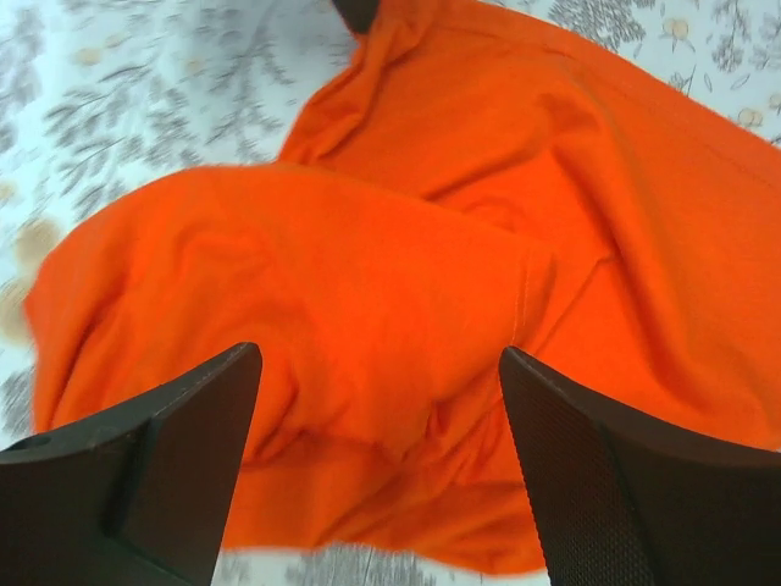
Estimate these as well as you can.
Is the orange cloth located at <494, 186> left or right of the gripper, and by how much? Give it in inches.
3 in to the right
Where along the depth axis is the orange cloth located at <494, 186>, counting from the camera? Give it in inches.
11 in
